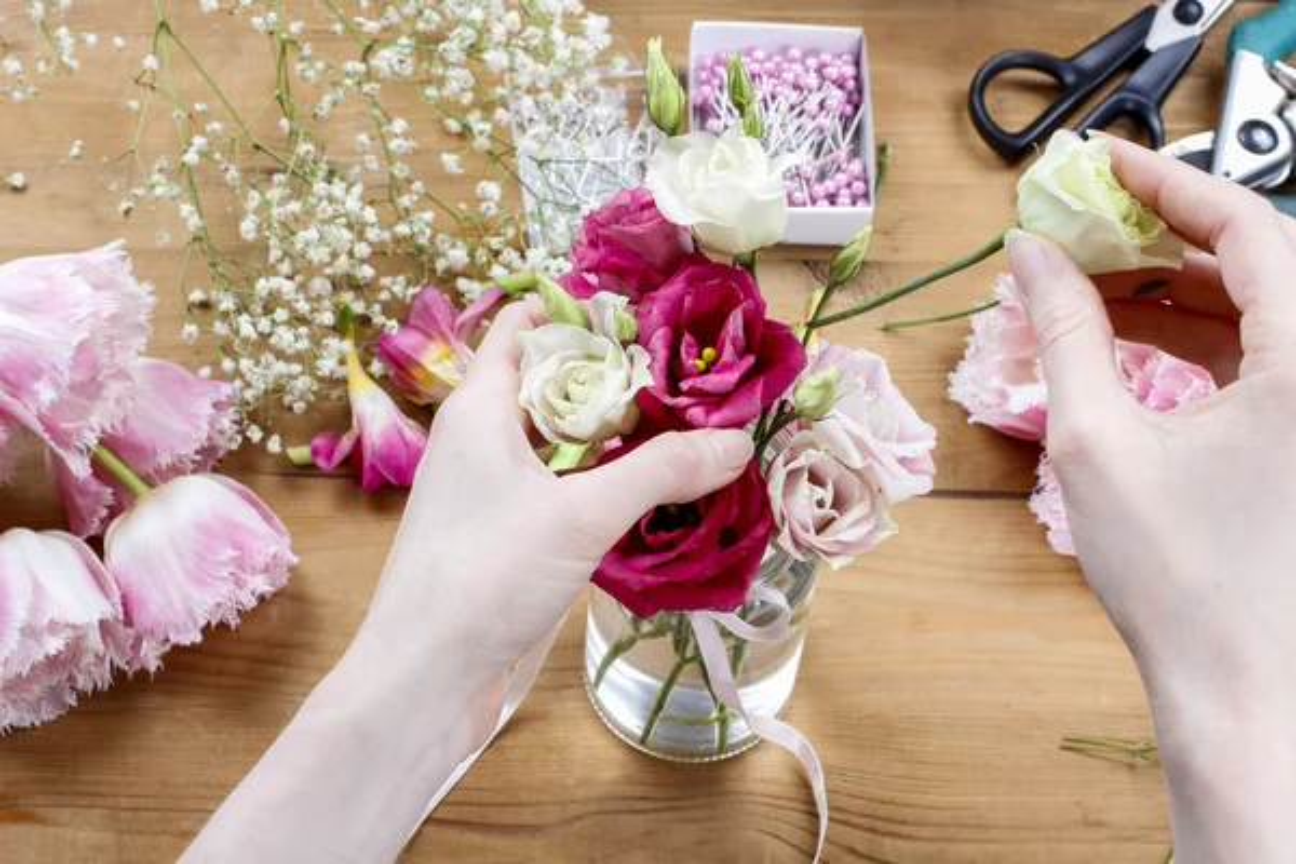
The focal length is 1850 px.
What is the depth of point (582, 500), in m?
0.564
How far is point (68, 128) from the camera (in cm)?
83.4
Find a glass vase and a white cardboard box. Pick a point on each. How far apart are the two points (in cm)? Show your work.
Glass vase: pixel (677, 679), depth ≈ 67.6 cm
White cardboard box: pixel (817, 42), depth ≈ 82.4 cm
Offset in the image plane ≈ 27.2 cm
Depth offset = 82.4 - 67.6 = 14.8 cm
Total distance = √(offset in the image plane² + depth offset²) = √(27.2² + 14.8²) = 31.0 cm
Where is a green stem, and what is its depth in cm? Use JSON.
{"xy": [914, 284], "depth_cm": 55.4}
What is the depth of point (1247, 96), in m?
0.813
